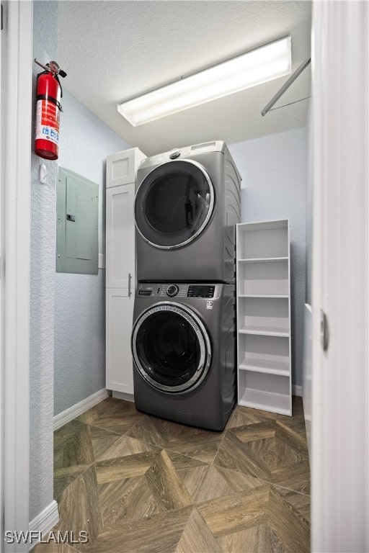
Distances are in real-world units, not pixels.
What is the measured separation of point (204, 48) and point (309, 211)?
1.24 m

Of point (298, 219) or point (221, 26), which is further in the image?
point (298, 219)

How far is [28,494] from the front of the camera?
845mm

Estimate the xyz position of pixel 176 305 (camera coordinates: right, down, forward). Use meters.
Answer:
(-0.05, 0.19, 1.61)

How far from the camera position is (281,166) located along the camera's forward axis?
92.0 inches

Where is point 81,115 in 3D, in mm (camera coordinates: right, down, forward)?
(-829, -1292, 1961)

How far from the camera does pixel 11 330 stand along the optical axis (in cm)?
84

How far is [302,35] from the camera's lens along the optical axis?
4.70ft

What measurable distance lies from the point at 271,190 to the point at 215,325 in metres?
1.55

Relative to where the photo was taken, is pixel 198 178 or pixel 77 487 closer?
pixel 77 487

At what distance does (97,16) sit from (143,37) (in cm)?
26

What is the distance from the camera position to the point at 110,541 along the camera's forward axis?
3.04 ft

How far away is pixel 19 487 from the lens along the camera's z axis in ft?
2.71

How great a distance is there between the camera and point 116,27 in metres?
1.42

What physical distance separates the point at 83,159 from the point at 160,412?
6.66ft

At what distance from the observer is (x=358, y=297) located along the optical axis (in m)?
0.37

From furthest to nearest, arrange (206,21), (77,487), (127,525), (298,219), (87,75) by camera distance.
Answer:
(298,219)
(87,75)
(206,21)
(77,487)
(127,525)

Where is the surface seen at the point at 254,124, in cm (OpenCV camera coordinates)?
(63, -137, 221)

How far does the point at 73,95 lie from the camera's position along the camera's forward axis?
1.88 metres

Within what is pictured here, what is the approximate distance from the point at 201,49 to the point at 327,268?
1814 mm

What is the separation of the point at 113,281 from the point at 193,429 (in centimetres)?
127

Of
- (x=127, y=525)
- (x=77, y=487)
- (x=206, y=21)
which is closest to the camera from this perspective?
(x=127, y=525)
